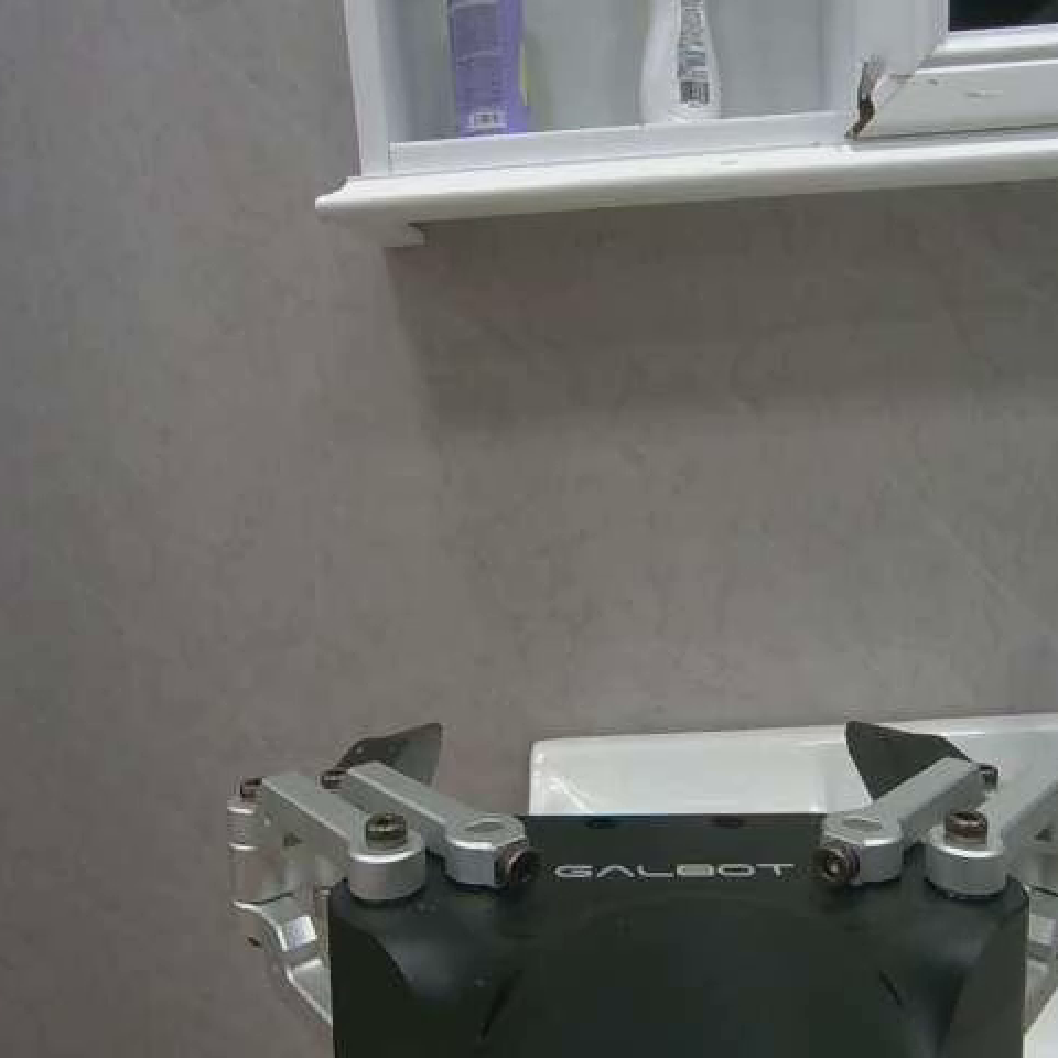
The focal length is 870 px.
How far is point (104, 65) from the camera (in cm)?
58.1
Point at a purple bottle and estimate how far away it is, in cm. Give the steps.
Position in the image: (501, 82)
Opposite edges: (454, 69), (522, 64)
Size in pixels = sqrt((522 - 454)^2 + (69 - 64)^2) = 68 px
True size ≈ 4.0 cm
Distance from the camera = focal length * true size / size in pixels = 870 * 4.0 / 68 = 51.2 cm
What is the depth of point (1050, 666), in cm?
64.4
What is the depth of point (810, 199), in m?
0.582
